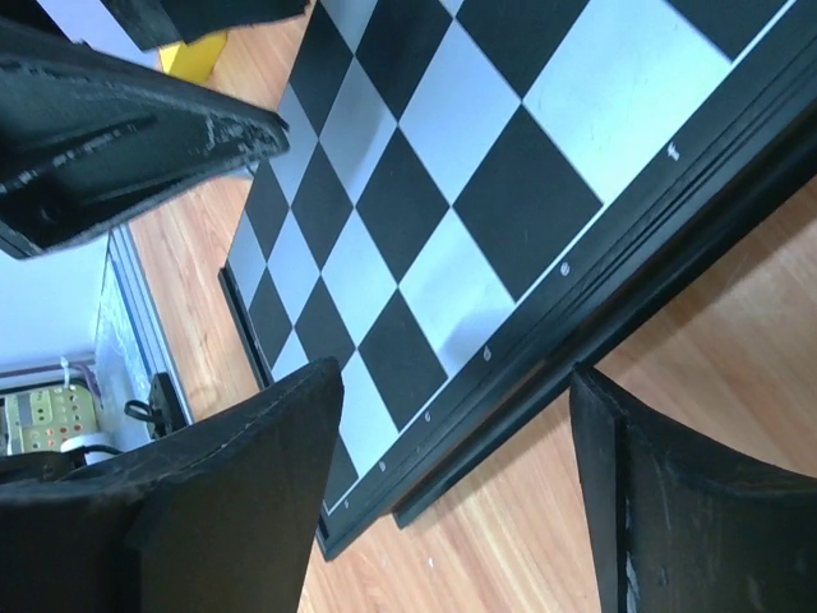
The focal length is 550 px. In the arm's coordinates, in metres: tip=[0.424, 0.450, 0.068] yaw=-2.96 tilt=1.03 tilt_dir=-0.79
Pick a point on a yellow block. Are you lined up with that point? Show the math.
Yellow block: pixel (189, 60)
Where the gripper would land if lowered vertically: (473, 365)
Error right in the picture ≈ -0.280 m
Error up in the picture ≈ 0.159 m
Picture right, in the arm's axes = (cos(yaw), sin(yaw)) = (cos(-2.96), sin(-2.96)) = (-0.984, -0.181)
Picture up, in the arm's axes = (-sin(yaw), cos(yaw)) = (0.181, -0.984)
Move = error right * picture right + error up * picture up = -0.280 * (-0.984, -0.181) + 0.159 * (0.181, -0.984) = (0.304, -0.106) m
Goal = tip + move = (0.424, 0.450) + (0.304, -0.106) = (0.728, 0.344) m
Length of the move = sqrt(0.304^2 + (-0.106)^2) = 0.322 m
Lined up (within 0.02 m)? 0.322 >= 0.02, so no
